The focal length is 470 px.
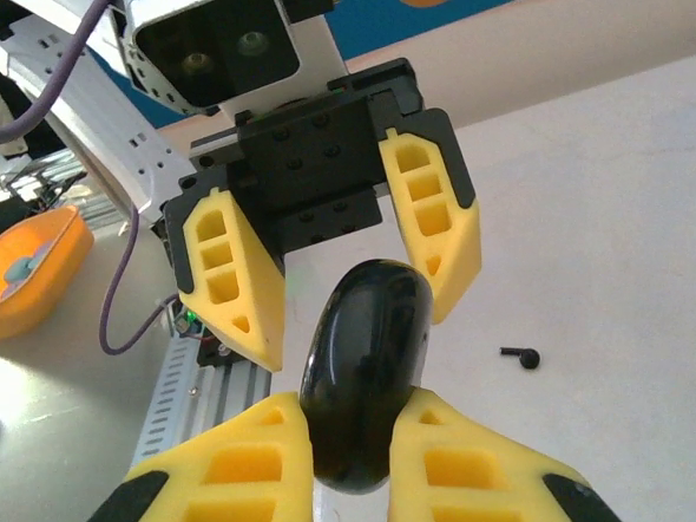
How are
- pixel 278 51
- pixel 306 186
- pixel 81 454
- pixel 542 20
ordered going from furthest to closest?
pixel 542 20 → pixel 81 454 → pixel 306 186 → pixel 278 51

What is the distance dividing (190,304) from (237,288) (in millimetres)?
16

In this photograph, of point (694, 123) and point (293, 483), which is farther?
point (694, 123)

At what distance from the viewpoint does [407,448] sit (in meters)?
0.070

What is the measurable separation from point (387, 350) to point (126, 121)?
41.5 cm

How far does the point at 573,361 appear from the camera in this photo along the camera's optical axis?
0.363m

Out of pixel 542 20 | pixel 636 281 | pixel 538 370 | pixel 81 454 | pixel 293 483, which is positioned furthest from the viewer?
pixel 542 20

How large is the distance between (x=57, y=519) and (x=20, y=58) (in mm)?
399

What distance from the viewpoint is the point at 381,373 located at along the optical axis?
0.261 ft

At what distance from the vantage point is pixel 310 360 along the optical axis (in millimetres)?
85

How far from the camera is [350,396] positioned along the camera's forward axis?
79 mm

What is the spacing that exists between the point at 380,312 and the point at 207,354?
1.464 ft

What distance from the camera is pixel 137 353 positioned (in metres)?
0.545

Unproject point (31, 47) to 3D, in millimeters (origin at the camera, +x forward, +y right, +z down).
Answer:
(380, -264, -178)

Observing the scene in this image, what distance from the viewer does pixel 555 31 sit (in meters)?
0.674

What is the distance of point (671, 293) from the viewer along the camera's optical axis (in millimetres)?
378

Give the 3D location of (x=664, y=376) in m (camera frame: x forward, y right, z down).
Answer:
(0.332, 0.228, 0.083)

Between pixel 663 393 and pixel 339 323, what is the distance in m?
0.338

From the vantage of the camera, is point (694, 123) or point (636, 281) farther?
point (694, 123)

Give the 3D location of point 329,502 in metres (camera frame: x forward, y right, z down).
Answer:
(0.345, -0.014, 0.180)

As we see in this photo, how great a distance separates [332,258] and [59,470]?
353 mm

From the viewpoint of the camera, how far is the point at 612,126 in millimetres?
569
